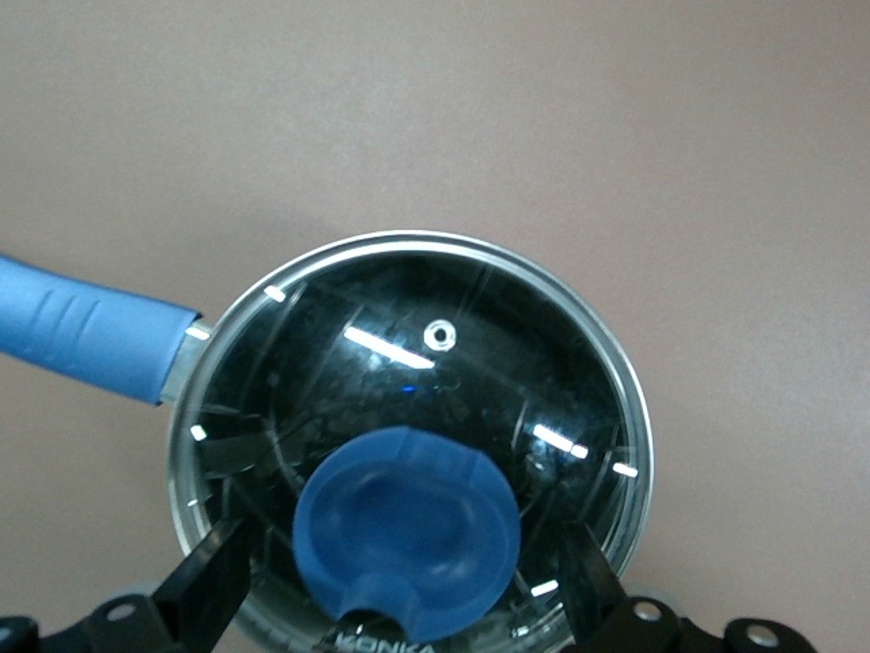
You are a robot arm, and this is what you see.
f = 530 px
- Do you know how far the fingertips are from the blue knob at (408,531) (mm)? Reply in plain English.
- Right now, the blue knob at (408,531) is 16 mm from the gripper tips.
